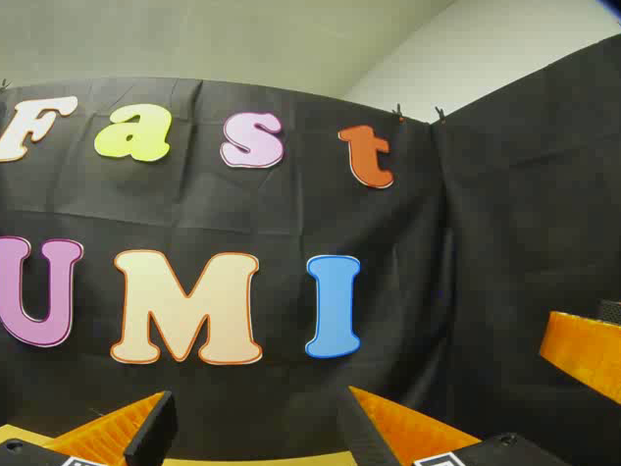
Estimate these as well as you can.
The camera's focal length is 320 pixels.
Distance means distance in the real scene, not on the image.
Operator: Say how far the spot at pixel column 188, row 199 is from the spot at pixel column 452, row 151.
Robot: Roughly 890 millimetres.
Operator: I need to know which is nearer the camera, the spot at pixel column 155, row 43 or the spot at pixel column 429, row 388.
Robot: The spot at pixel column 429, row 388.
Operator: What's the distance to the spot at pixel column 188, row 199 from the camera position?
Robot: Roughly 752 millimetres.
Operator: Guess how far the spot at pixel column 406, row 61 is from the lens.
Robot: Roughly 2015 millimetres.
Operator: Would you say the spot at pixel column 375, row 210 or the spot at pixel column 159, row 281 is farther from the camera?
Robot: The spot at pixel column 375, row 210.
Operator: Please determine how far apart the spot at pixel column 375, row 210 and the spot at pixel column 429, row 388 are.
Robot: Roughly 606 millimetres.
